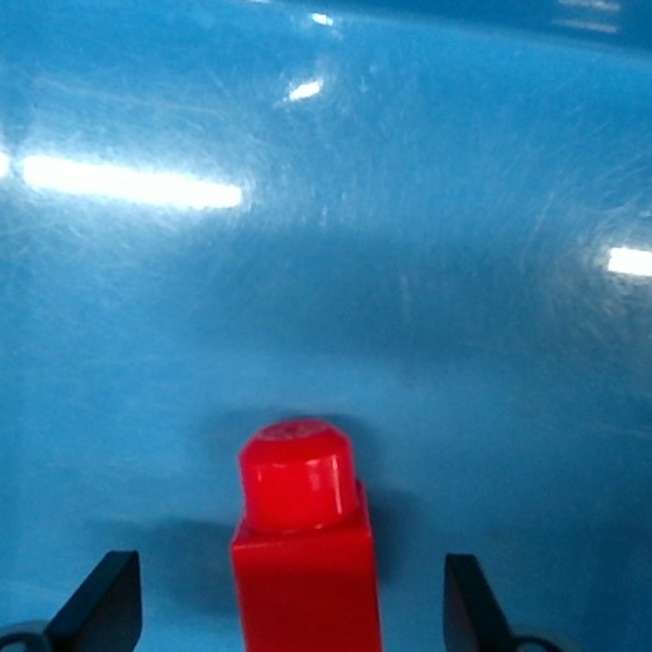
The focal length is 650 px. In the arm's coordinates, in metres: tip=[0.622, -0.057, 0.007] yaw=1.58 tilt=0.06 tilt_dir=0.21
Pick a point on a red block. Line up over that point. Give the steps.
Red block: at (305, 586)
Going straight down, the gripper lands at: (290, 603)
Error right in the image ~ 0.005 m
Error up in the image ~ 0.016 m
Image right, in the arm's axes = (cos(yaw), sin(yaw)) = (cos(1.58), sin(1.58)) = (-0.009, 1.000)
Image up, in the arm's axes = (-sin(yaw), cos(yaw)) = (-1.000, -0.009)
Move = error right * image right + error up * image up = 0.005 * (-0.009, 1.000) + 0.016 * (-1.000, -0.009) = (-0.016, 0.005) m
Target = tip + move = (0.622, -0.057) + (-0.016, 0.005) = (0.606, -0.052) m
Distance to move = sqrt((-0.016)**2 + 0.005**2) = 0.017 m
Already lined up (within 0.02 m)? 0.017 < 0.02, so yes
